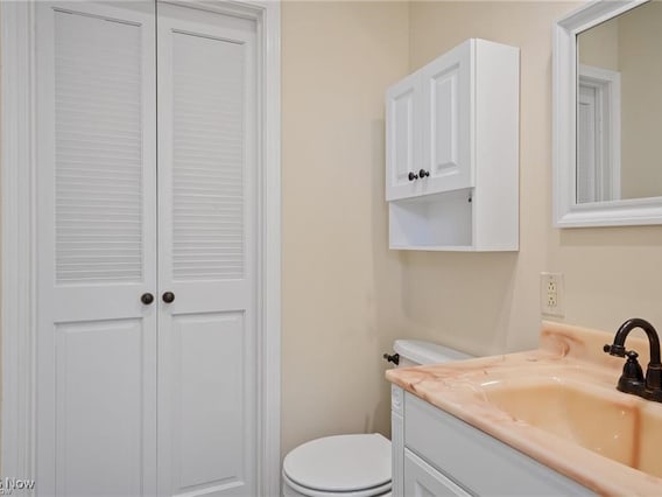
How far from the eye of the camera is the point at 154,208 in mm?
1699

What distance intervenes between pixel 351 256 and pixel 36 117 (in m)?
1.26

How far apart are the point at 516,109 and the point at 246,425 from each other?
1553 millimetres

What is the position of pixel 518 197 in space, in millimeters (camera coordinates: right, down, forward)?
(592, -160, 1398)

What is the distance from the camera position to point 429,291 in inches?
73.4

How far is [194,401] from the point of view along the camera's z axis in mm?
1756

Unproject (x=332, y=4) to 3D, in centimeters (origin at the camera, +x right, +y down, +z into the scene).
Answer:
(1, -104, 190)

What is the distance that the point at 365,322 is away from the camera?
198cm

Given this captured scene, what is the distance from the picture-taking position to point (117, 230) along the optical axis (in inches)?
65.3

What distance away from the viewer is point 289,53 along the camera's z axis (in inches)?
71.9

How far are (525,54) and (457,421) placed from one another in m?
1.13

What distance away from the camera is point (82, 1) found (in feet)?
5.26

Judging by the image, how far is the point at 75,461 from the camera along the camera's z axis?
63.1 inches

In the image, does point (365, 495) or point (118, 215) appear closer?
point (365, 495)

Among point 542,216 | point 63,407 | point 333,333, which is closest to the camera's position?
point 542,216

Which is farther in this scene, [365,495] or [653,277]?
[365,495]

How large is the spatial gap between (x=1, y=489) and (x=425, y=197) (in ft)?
5.59

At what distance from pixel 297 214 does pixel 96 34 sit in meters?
0.97

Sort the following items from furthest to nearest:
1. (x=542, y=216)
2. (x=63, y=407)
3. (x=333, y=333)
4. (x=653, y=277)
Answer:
(x=333, y=333) > (x=63, y=407) > (x=542, y=216) > (x=653, y=277)

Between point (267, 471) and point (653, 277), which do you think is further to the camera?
point (267, 471)

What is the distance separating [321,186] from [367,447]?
3.43 feet

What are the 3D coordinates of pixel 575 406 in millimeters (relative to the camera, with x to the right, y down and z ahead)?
(565, 365, 1019)

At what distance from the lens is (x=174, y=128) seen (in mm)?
1732
